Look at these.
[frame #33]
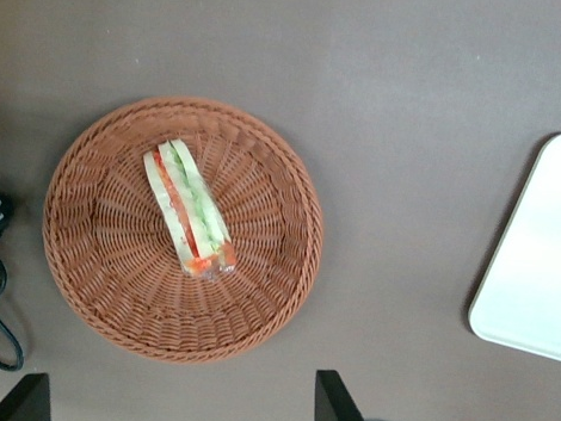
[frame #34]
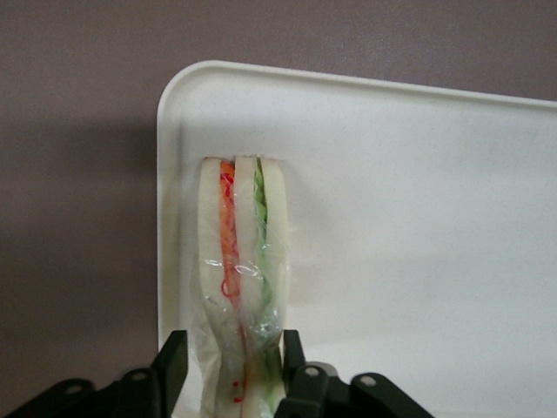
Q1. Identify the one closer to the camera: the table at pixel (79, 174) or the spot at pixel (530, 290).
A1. Of the spot at pixel (530, 290) and the table at pixel (79, 174), the one nearer the lens is the table at pixel (79, 174).

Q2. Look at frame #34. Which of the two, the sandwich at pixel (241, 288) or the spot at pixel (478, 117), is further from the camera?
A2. Of the sandwich at pixel (241, 288) and the spot at pixel (478, 117), the more distant from the viewpoint is the spot at pixel (478, 117).

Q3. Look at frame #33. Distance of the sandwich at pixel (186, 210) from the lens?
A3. Measured from the camera, the sandwich at pixel (186, 210) is 0.434 m away.

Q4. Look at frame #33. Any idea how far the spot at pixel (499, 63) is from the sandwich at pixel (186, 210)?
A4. The direct distance between the spot at pixel (499, 63) and the sandwich at pixel (186, 210) works out to 0.377 m.

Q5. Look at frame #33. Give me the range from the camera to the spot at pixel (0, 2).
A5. The z-distance from the camera to the spot at pixel (0, 2) is 0.462 m.

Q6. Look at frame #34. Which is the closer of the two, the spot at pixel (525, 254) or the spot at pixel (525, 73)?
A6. Between the spot at pixel (525, 73) and the spot at pixel (525, 254), the nearer to the camera turns out to be the spot at pixel (525, 73).

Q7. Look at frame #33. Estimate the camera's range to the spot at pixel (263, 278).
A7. The image puts the spot at pixel (263, 278) at a depth of 0.548 m.

